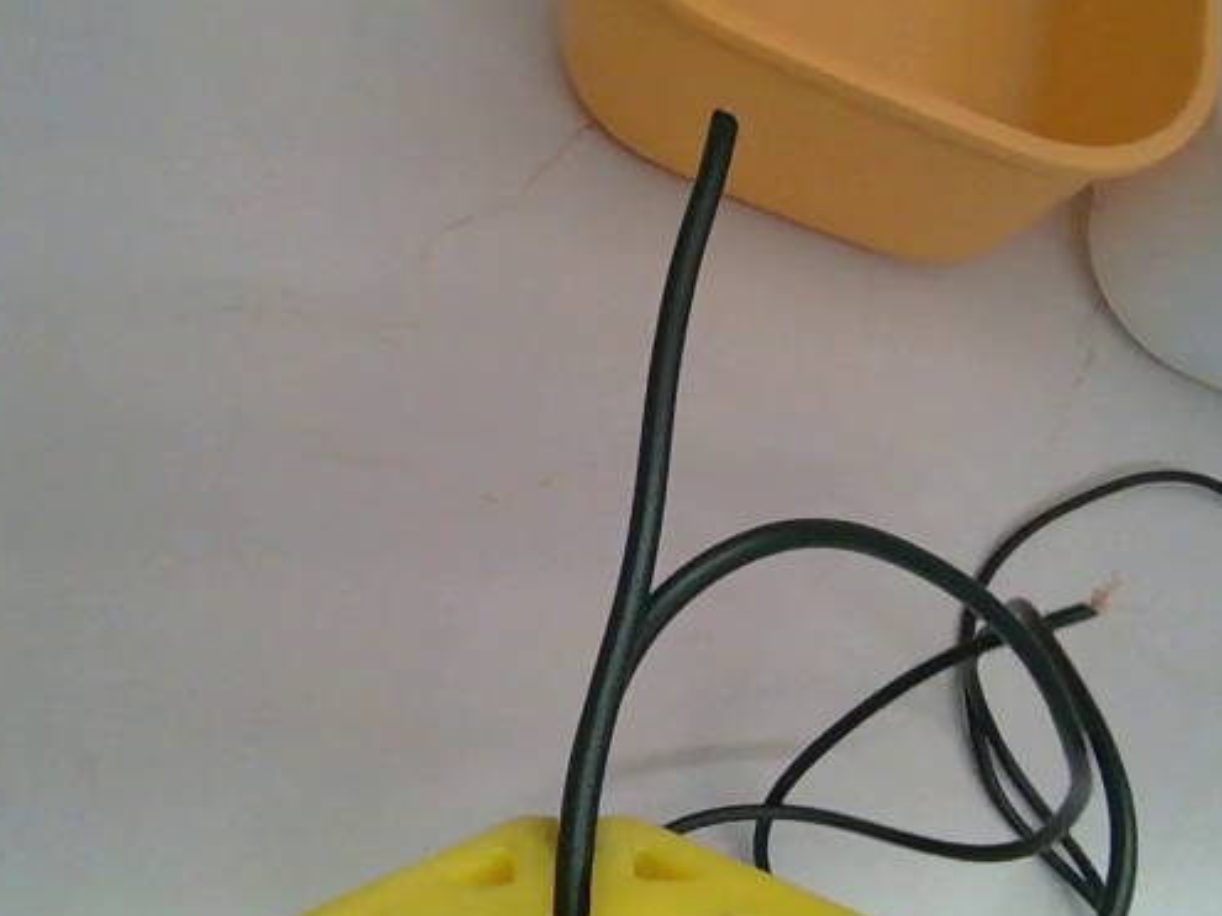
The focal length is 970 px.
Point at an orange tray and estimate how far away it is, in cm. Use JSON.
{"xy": [907, 117], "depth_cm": 20.6}
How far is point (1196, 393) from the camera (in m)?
0.282
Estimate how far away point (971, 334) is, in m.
0.271
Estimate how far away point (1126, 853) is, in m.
0.232
